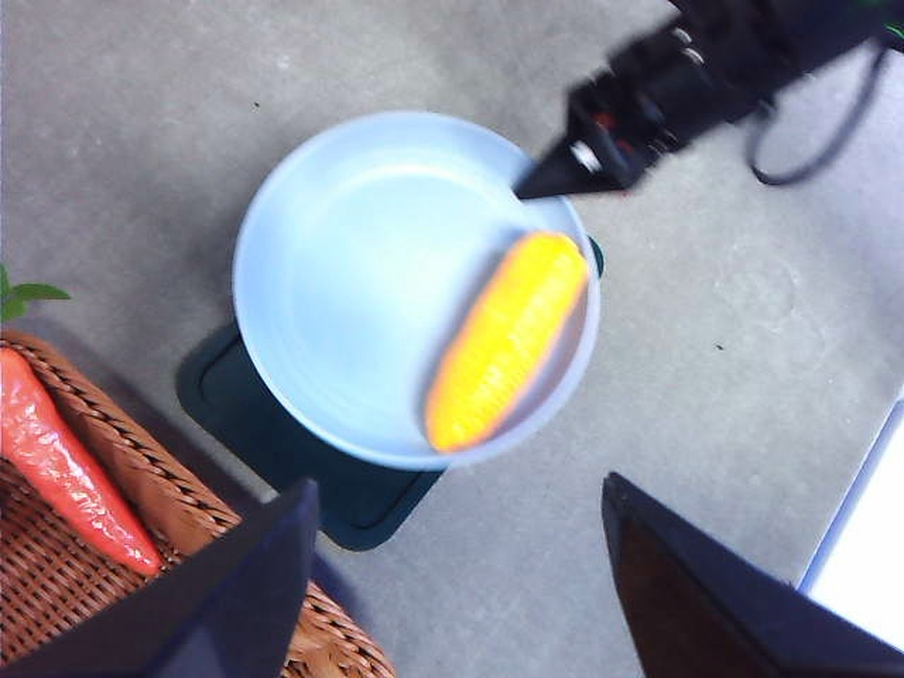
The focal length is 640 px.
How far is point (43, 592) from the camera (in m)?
0.35
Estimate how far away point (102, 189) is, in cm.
43.3
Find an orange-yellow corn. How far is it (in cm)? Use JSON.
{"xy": [509, 339], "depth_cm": 37.0}
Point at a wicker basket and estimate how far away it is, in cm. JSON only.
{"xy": [85, 565], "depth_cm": 35.6}
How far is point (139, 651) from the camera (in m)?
0.07
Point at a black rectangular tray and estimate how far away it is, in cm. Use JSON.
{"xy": [240, 410], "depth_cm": 39.7}
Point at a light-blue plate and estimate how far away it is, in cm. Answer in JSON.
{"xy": [353, 270], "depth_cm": 40.0}
